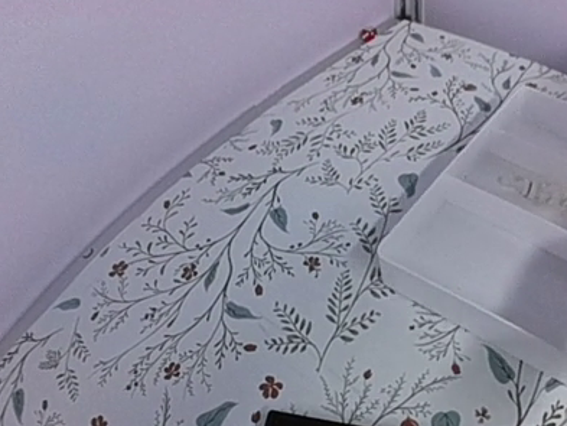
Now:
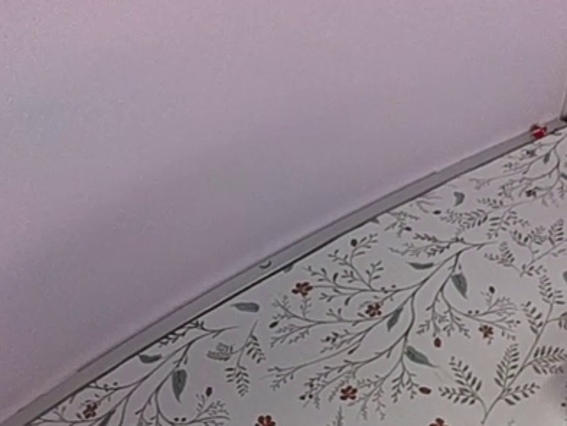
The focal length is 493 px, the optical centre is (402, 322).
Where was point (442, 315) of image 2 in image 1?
[261, 258]
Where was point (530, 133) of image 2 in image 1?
[359, 40]
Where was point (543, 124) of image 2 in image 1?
[372, 27]
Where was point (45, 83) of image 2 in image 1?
out of view
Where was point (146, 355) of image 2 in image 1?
out of view
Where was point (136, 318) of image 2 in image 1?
out of view
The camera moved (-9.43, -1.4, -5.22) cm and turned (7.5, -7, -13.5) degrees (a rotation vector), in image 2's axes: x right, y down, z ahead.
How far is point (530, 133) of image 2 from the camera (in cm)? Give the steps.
Match in image 1: (359, 40)
Lens distortion: too large to triangulate
Depth by eye ≈ 68.7 cm
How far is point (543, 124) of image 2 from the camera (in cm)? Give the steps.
Match in image 1: (372, 27)
Lens distortion: too large to triangulate
Depth by eye ≈ 70.1 cm
